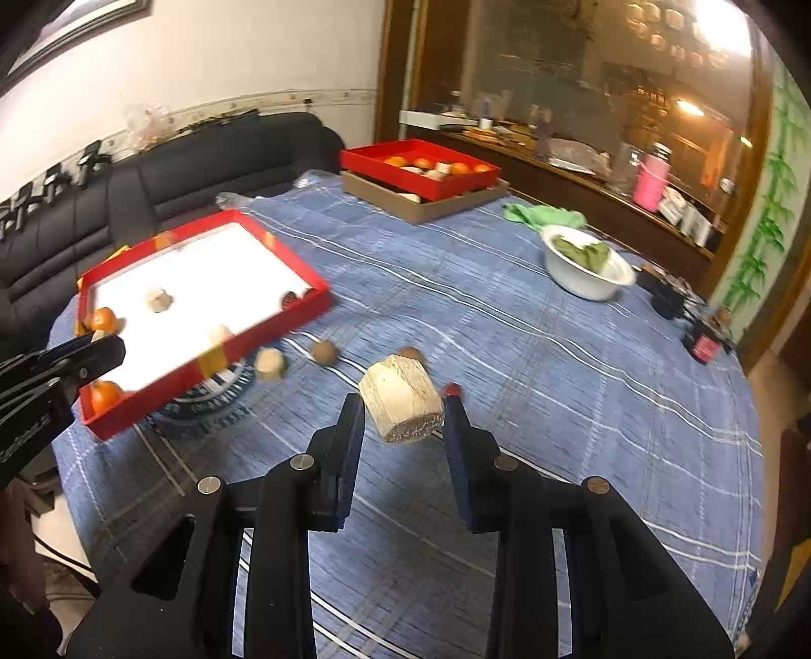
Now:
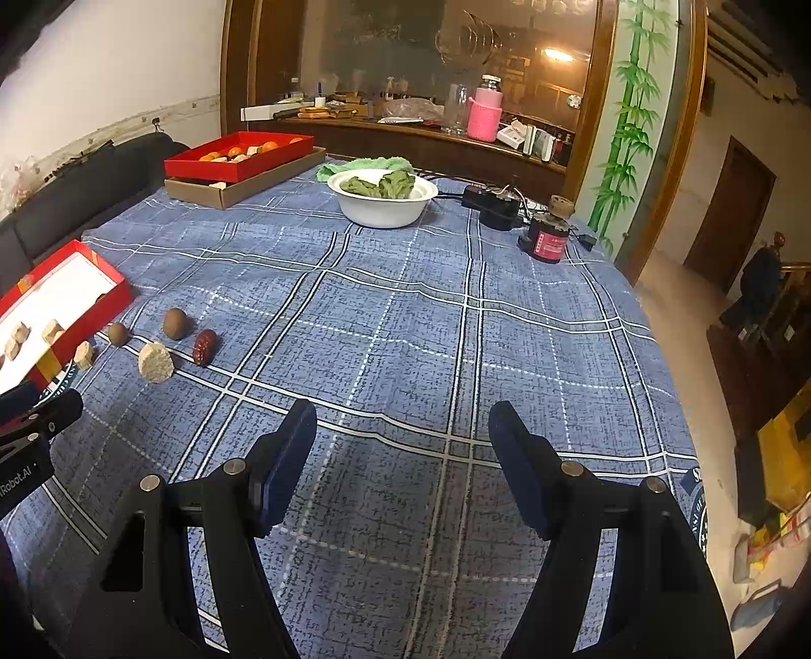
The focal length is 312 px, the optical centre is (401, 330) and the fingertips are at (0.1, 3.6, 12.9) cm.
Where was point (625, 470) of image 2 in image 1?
[723, 560]
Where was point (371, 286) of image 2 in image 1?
[587, 365]
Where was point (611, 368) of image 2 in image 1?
[733, 476]
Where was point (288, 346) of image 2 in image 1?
[529, 417]
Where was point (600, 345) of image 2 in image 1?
[730, 455]
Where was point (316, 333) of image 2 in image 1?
[550, 407]
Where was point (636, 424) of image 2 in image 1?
[738, 526]
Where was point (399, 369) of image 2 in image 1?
[614, 457]
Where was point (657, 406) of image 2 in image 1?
[753, 514]
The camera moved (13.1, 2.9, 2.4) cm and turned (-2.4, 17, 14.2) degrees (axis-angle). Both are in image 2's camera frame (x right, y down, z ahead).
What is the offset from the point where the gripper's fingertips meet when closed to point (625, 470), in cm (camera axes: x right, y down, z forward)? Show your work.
Same point in image 1: (723, 560)
Lens distortion: too large to triangulate
Depth by eye ≈ 16.2 cm
Right of the camera ≈ 15.9 cm
Down from the camera ≈ 9.9 cm
From the fingertips = (right, down, depth) − fingertips = (15.9, 9.9, 16.2) − (0.1, 3.6, 12.9) = (15.8, 6.3, 3.3) cm
Would the fingertips close on that exact spot? no
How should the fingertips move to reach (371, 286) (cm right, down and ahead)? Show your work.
Same point in image 1: (587, 365)
Lens distortion: too large to triangulate
Depth by eye ≈ 29.7 cm
Right of the camera = (x − centre x) × depth ÷ focal length = (371 − 401) × 29.7 ÷ 312 = -2.9 cm
Down from the camera = (y − centre y) × depth ÷ focal length = (286 − 330) × 29.7 ÷ 312 = -4.2 cm
From the fingertips = (right, down, depth) − fingertips = (-2.9, -4.2, 29.7) − (0.1, 3.6, 12.9) = (-3.0, -7.8, 16.8) cm
Would the fingertips close on that exact spot? no
